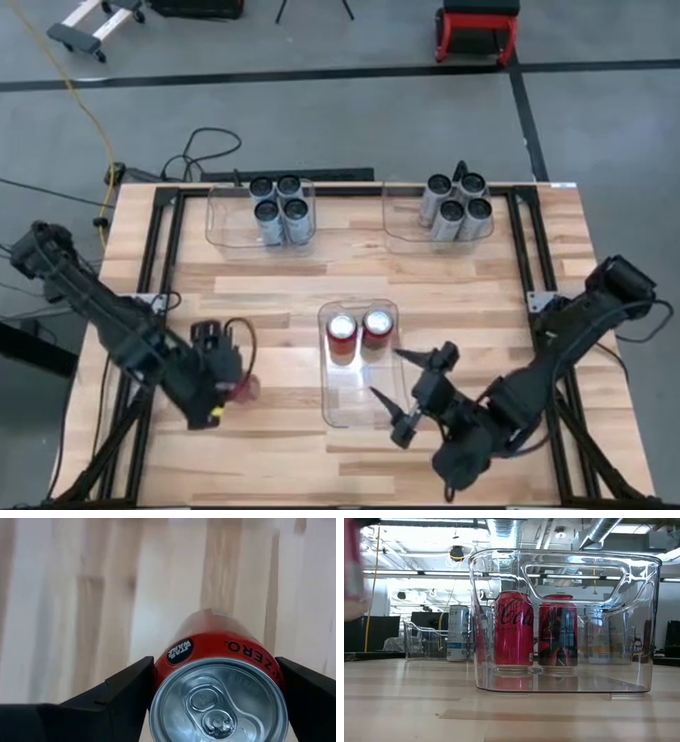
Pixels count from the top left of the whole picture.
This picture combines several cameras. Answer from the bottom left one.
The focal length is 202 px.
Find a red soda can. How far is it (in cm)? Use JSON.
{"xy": [218, 661], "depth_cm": 7.6}
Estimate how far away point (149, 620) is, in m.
0.273
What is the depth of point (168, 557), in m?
0.273
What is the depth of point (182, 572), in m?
0.273
